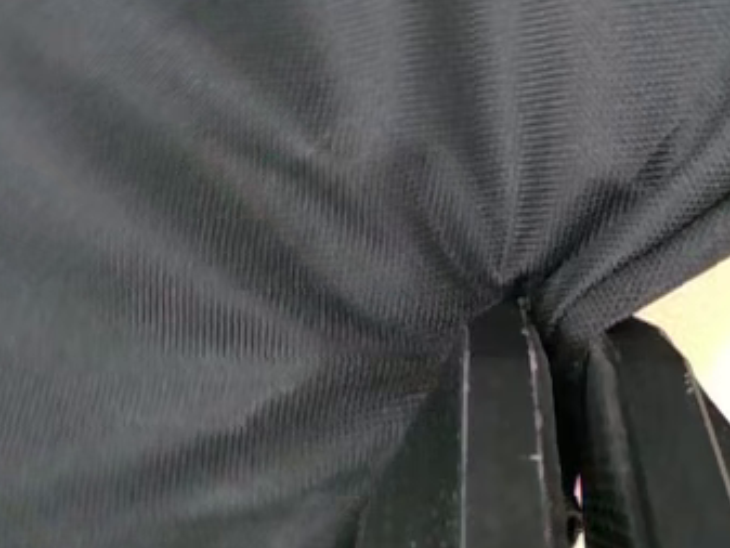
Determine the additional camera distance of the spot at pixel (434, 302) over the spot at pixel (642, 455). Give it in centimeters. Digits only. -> 3.4
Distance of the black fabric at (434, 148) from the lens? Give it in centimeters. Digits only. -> 9.8
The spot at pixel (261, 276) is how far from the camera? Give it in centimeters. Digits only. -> 10.7
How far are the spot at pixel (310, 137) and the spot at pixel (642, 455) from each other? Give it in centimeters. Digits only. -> 5.5
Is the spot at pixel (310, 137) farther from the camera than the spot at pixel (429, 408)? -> yes
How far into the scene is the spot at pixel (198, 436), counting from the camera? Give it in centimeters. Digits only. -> 10.8
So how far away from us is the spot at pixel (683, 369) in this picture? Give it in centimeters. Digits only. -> 7.5
